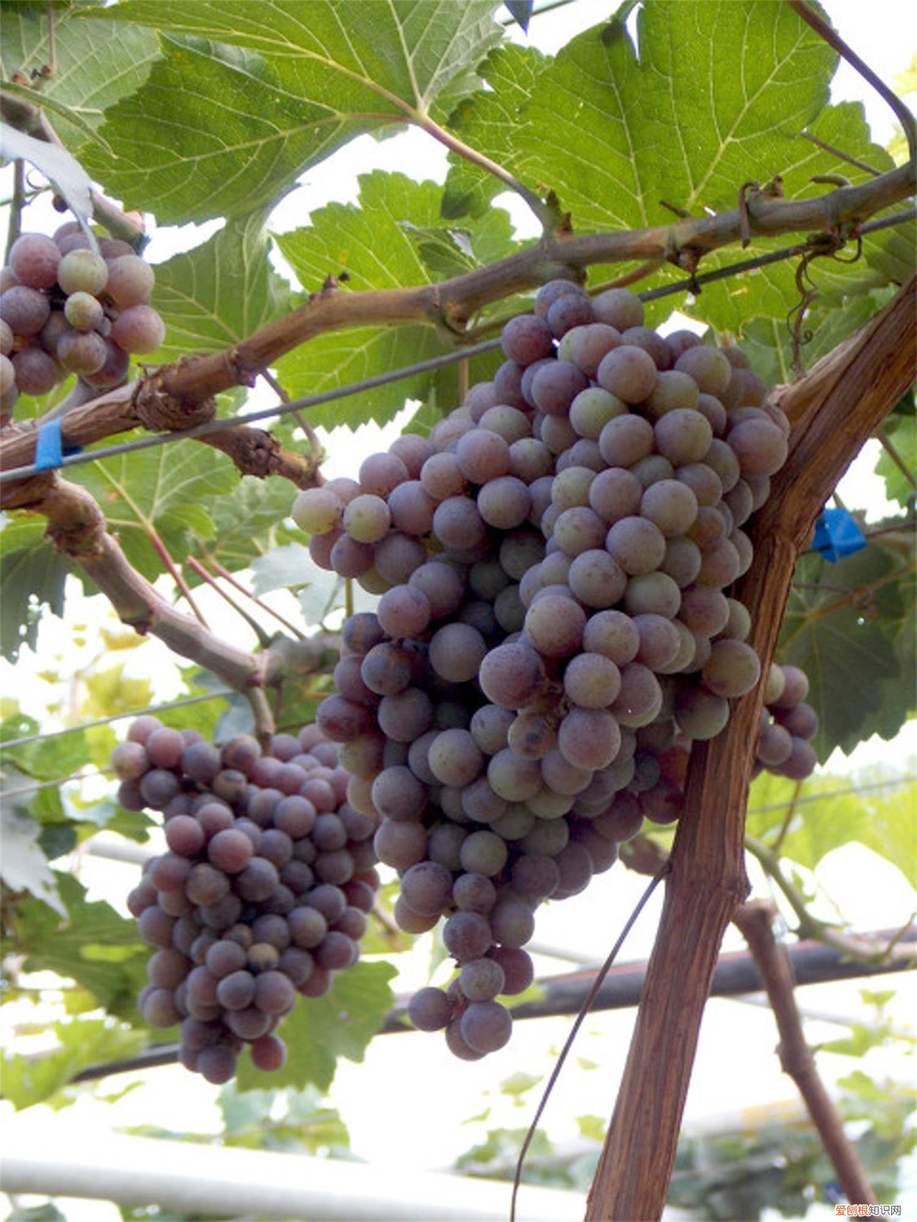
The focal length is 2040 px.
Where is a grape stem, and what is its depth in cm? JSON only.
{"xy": [798, 1048], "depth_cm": 93.8}
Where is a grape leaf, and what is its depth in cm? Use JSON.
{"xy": [373, 264], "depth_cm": 79.4}
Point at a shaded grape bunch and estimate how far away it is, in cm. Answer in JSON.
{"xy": [543, 623], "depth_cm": 53.6}
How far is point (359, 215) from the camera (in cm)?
78.2
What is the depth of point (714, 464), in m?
0.57
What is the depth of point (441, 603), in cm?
58.0
